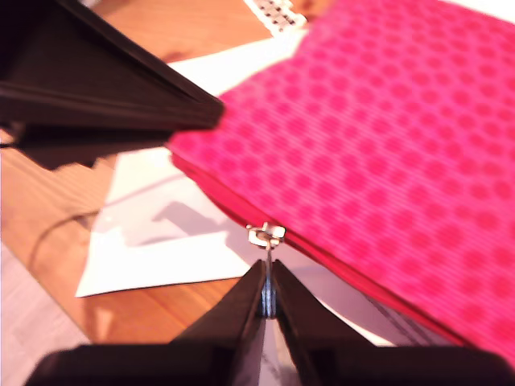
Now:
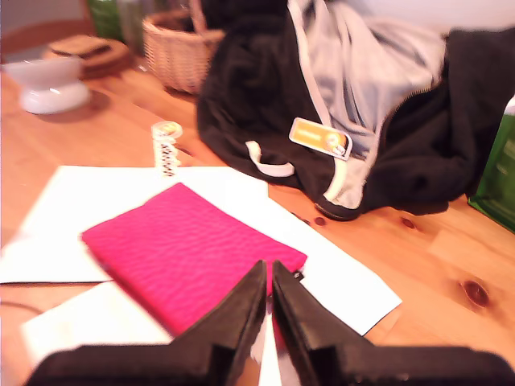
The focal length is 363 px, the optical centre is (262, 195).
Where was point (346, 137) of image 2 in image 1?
out of view
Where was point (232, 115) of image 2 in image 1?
out of view
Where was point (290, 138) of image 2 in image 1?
out of view
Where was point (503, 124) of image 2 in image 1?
out of view
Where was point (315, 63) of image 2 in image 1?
out of view
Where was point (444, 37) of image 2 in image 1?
out of view
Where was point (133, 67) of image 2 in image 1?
out of view
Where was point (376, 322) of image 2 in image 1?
out of view
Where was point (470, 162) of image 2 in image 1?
out of view
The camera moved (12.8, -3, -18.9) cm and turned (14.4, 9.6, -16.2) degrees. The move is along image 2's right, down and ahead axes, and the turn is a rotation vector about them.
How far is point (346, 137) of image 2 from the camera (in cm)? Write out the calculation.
Match in image 1: out of view, so can't triangulate
Depth by eye ≈ 52.0 cm
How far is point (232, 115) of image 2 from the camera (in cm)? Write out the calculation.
Match in image 1: out of view, so can't triangulate
Depth by eye ≈ 58.5 cm
